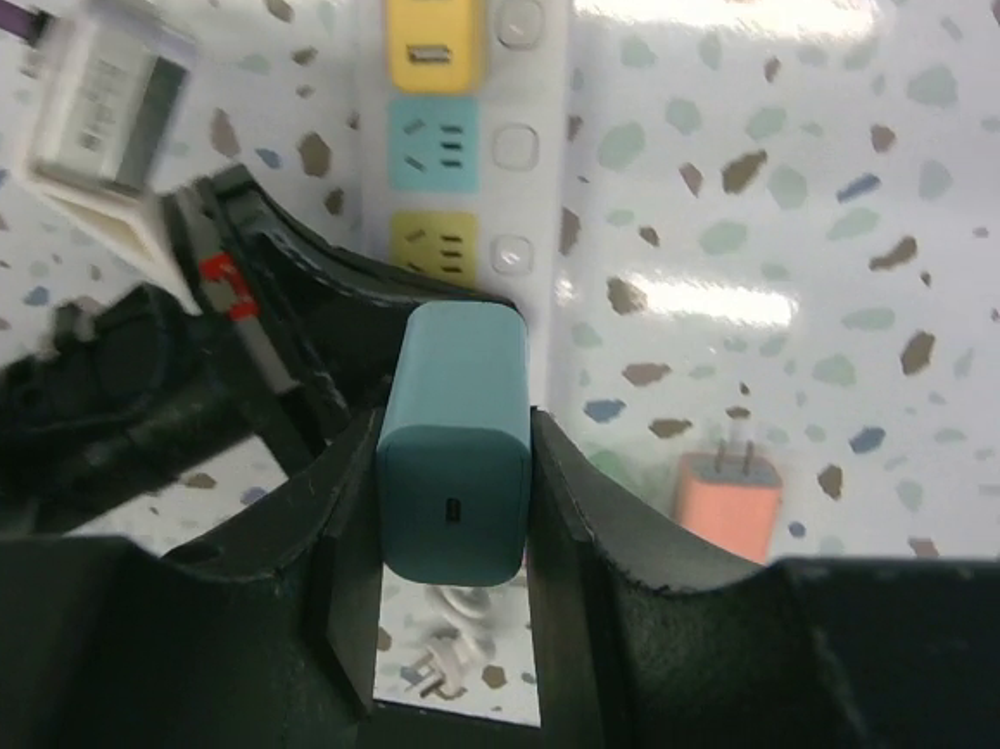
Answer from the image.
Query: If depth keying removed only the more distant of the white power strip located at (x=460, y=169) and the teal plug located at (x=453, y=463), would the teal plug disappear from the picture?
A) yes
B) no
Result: B) no
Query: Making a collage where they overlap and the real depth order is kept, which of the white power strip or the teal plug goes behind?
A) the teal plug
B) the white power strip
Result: B) the white power strip
